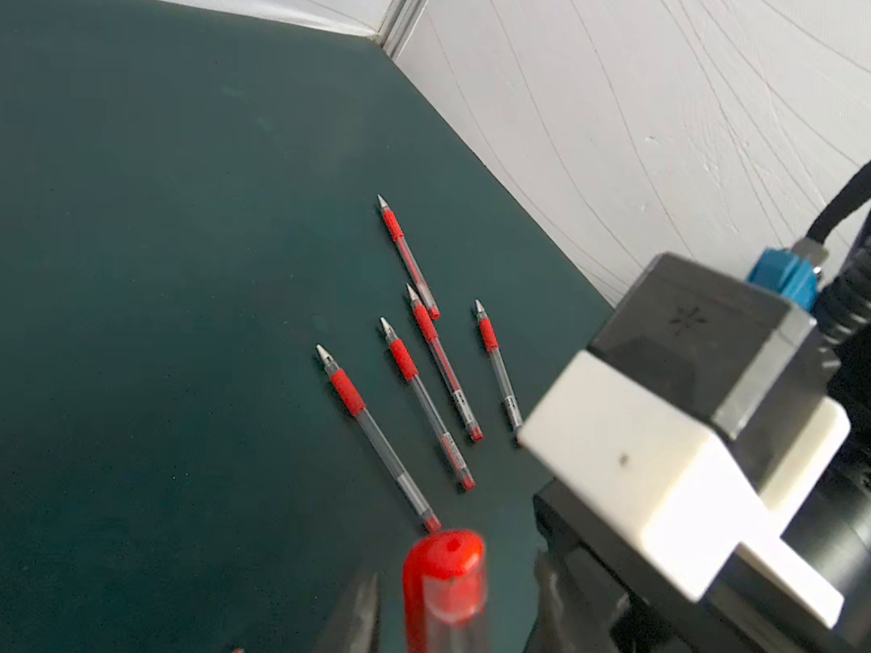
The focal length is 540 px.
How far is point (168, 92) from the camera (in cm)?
45.5
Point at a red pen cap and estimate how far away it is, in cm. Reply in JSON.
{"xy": [446, 560], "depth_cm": 8.2}
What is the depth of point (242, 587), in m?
0.253
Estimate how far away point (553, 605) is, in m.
0.084
